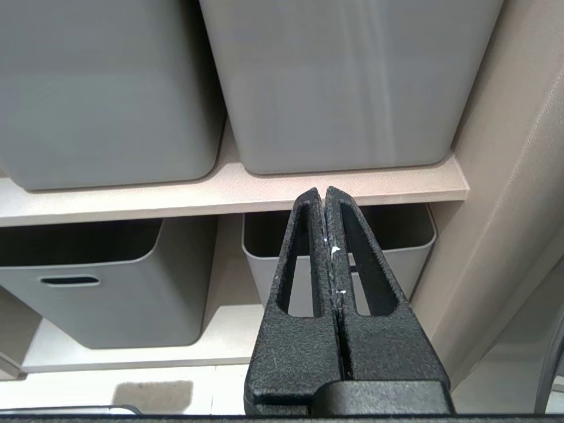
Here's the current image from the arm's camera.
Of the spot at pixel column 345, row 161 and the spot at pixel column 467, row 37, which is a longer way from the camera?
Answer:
The spot at pixel column 345, row 161.
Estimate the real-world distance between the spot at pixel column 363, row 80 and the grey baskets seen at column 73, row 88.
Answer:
Approximately 24.7 centimetres.
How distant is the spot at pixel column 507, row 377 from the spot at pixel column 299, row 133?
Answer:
Approximately 29.6 centimetres.
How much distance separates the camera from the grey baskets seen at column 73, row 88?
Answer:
Approximately 32.4 centimetres.
